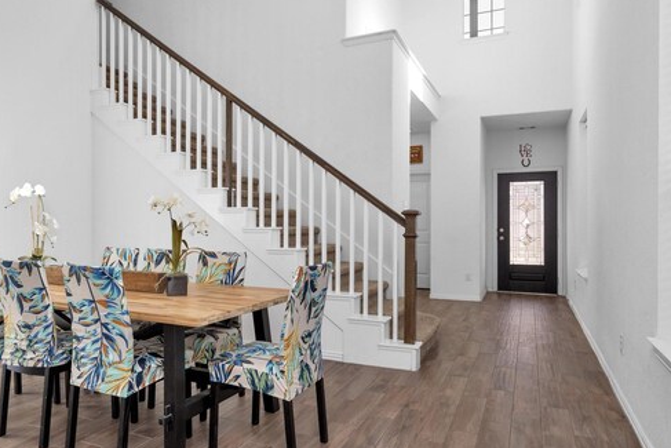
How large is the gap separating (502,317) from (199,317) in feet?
15.5

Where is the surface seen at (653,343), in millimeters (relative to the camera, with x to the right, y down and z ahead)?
(1470, 555, 2274)

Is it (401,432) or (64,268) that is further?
(401,432)

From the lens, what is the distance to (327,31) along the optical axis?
534 centimetres

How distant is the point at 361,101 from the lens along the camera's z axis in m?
5.14

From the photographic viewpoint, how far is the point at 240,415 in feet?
9.39

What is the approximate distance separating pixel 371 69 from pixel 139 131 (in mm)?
2397

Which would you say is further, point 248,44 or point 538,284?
point 538,284

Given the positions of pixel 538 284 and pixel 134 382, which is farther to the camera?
pixel 538 284

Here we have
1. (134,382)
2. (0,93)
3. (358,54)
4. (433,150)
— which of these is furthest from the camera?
(433,150)

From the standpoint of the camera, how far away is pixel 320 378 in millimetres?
2476

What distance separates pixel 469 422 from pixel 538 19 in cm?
613

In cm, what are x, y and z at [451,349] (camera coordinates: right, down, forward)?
(104, 113, 443)

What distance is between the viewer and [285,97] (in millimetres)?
5551

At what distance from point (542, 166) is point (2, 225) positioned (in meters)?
7.25

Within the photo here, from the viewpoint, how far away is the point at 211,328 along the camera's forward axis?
2940mm

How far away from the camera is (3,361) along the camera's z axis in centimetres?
254

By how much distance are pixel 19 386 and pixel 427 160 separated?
6542 millimetres

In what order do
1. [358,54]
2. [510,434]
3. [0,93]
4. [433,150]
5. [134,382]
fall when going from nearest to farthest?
[134,382]
[510,434]
[0,93]
[358,54]
[433,150]

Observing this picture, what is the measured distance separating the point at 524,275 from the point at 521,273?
1.9 inches

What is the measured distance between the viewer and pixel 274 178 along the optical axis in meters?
4.37

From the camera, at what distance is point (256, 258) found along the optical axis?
4.35 metres

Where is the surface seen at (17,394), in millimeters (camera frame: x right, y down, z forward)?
(-2075, 1115, 3168)
